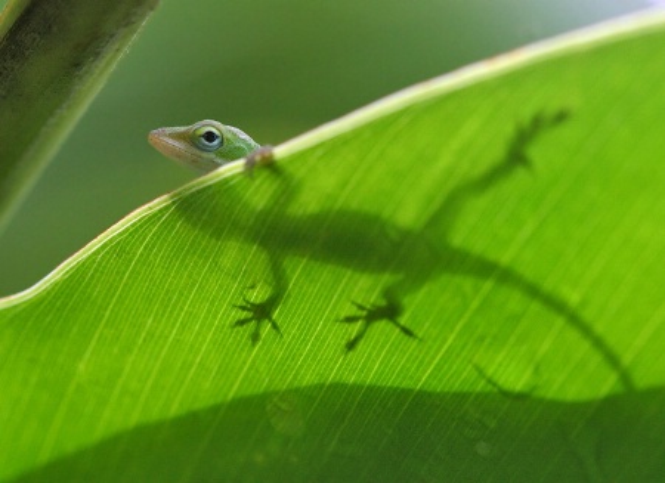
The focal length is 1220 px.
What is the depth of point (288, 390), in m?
0.24
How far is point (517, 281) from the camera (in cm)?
21.4
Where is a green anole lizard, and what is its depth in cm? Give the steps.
Location: (367, 248)
Edges: (149, 138), (624, 368)
Span in the image = sqrt((624 - 149)^2 + (368 - 138)^2) = 528 px
Physical span ≈ 9.5 cm
Depth = focal length * physical span / span in the image = 1220 * 9.5 / 528 = 22.0 cm
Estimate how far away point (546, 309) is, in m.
0.22
